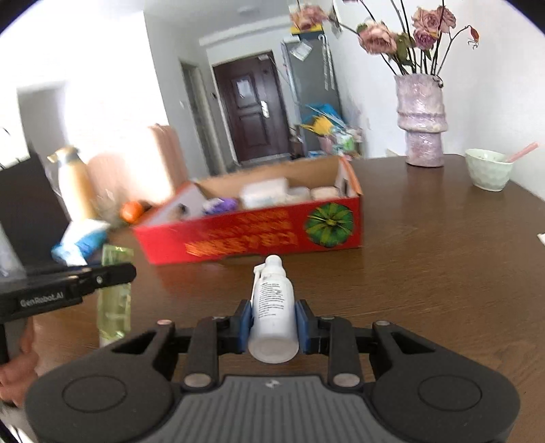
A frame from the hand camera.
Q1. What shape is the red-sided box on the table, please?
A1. Rectangular, with an open top.

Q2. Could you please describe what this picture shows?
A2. A black gripper with blue fingertips is at a white bottle-like object over a brown table, with a red-sided box, a vase of flowers and a pale bowl further back.

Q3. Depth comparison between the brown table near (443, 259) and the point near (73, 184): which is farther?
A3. The point near (73, 184)

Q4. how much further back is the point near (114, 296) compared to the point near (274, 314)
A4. 7.5 cm

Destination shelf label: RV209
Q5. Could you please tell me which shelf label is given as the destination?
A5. The destination shelf label is RV209.

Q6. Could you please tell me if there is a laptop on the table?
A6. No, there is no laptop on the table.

